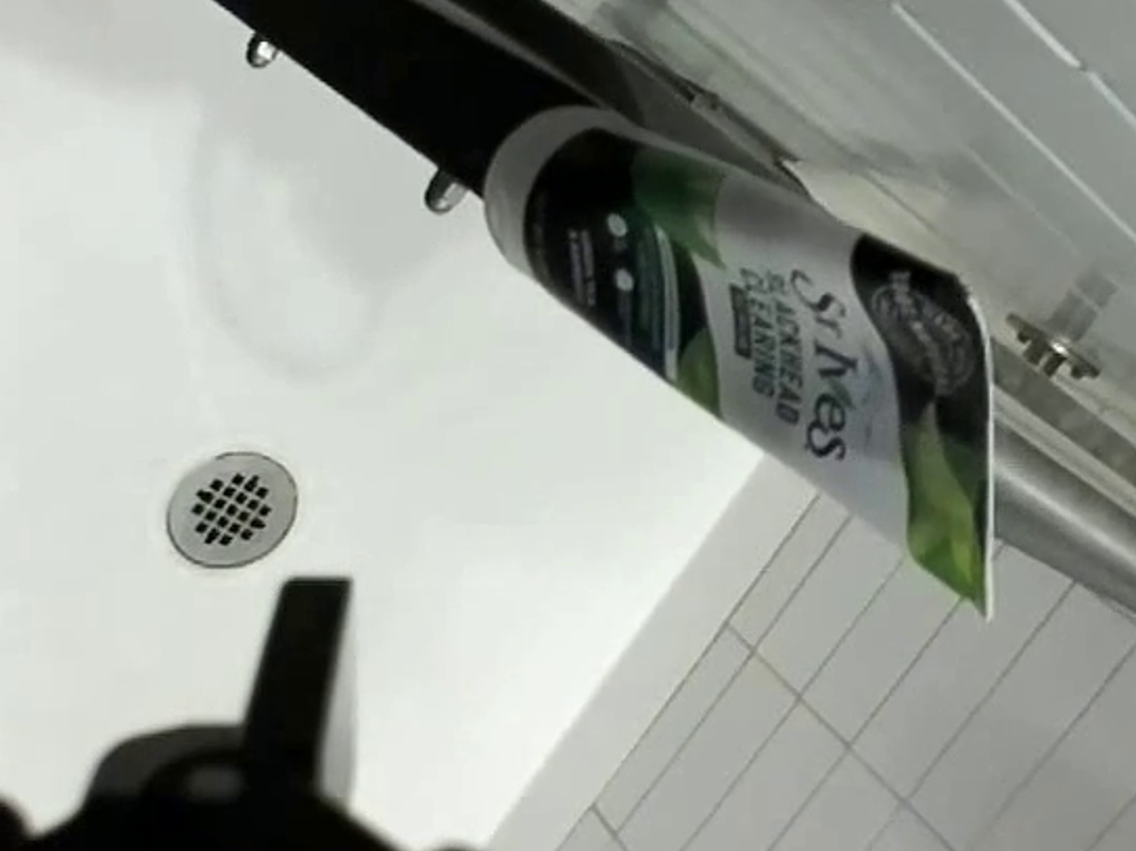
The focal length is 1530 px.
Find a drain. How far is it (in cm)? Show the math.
Position in the image: (233, 513)
Edge pixels: (166, 511), (296, 511)
Span in the image = 296 - 166 = 130 px
True span ≈ 11.7 cm
Depth = focal length * true span / span in the image = 1530 * 11.7 / 130 = 137.7 cm
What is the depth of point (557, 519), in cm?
154.2
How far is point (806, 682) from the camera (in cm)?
146.1
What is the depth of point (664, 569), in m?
1.636
